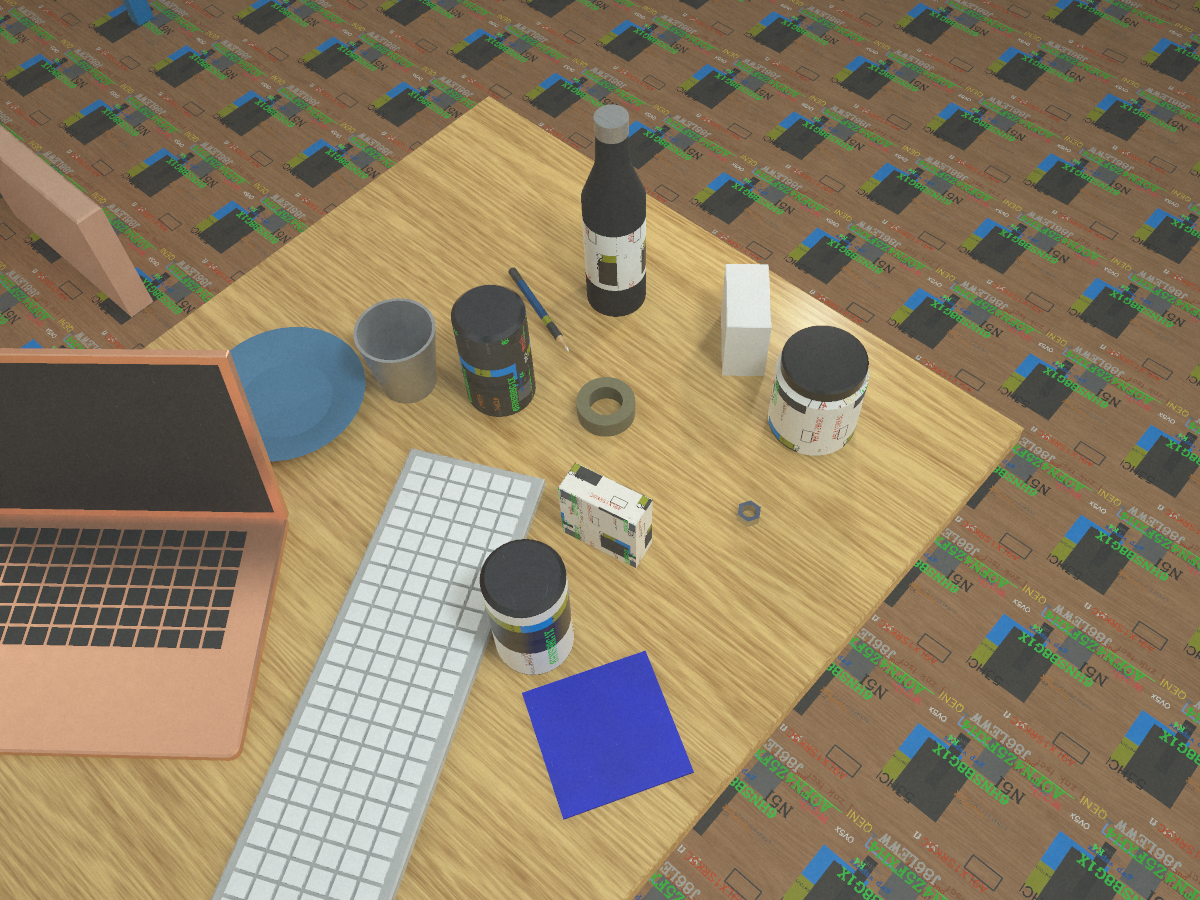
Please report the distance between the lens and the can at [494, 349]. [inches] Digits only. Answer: 39.4
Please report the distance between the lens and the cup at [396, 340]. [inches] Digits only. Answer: 43.6
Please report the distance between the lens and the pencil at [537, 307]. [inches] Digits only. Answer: 45.4
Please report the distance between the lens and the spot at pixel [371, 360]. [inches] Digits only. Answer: 40.8
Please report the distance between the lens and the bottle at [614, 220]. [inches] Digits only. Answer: 40.9
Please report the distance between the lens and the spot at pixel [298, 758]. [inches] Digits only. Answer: 35.6
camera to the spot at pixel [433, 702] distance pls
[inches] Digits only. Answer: 36.4
